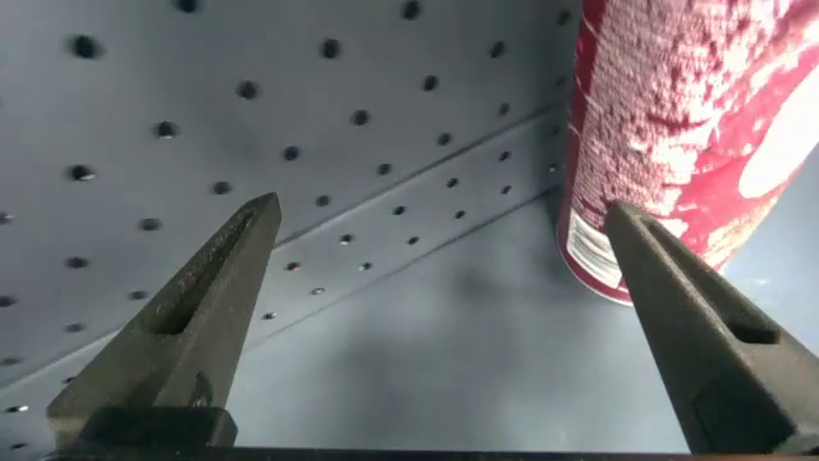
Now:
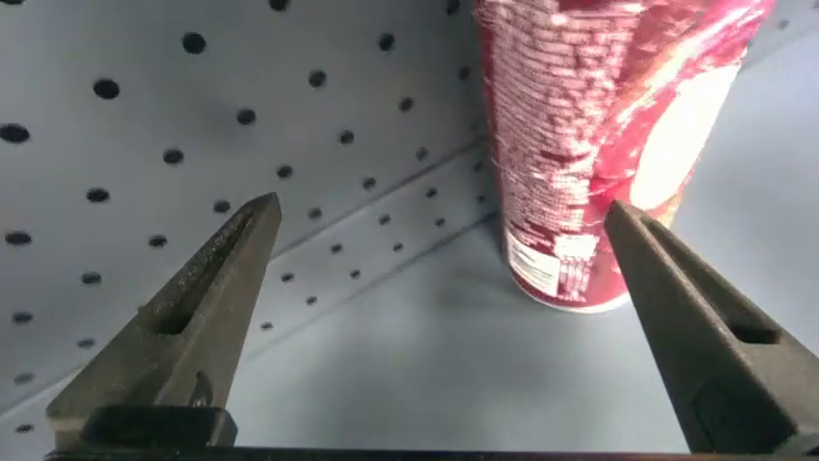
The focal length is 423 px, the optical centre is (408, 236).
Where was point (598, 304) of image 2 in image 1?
hidden
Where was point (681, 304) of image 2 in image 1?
on the gripper
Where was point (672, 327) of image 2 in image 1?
on the gripper
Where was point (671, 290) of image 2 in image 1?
on the gripper
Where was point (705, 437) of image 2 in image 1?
on the gripper
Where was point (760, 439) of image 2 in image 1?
on the gripper
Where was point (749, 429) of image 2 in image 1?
on the gripper
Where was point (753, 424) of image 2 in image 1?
on the gripper
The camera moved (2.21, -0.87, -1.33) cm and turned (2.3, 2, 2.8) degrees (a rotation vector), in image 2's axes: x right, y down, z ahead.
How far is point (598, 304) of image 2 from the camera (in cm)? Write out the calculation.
In image 1: hidden, so can't triangulate
Depth by eye ≈ 17.6 cm
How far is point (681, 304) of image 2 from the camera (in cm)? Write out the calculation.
In image 1: it moves with the camera, so can't triangulate
Depth by eye ≈ 9.0 cm
